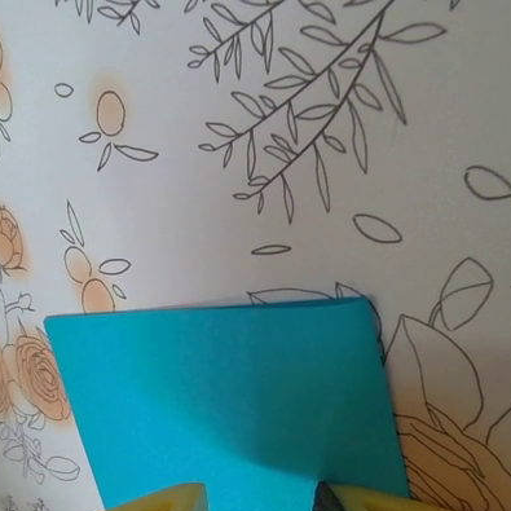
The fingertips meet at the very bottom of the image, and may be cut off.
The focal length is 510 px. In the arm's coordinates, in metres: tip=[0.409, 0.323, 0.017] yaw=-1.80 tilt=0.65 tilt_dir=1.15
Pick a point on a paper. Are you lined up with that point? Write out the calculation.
Paper: pixel (224, 388)
Going straight down, the gripper lands at: (286, 488)
Error right in the picture ≈ -0.013 m
Error up in the picture ≈ 0.017 m
Picture right, in the arm's axes = (cos(yaw), sin(yaw)) = (cos(-1.80), sin(-1.80)) = (-0.227, -0.974)
Picture up, in the arm's axes = (-sin(yaw), cos(yaw)) = (0.974, -0.227)
Move = error right · picture right + error up · picture up = -0.013 · (-0.227, -0.974) + 0.017 · (0.974, -0.227) = (0.020, 0.009) m
Target = tip + move = (0.409, 0.323) + (0.020, 0.009) = (0.429, 0.332) m
Distance to move = √(0.020² + 0.009²) = 0.022 m
Lined up (within 0.02 m)? 0.022 ≥ 0.02, so no
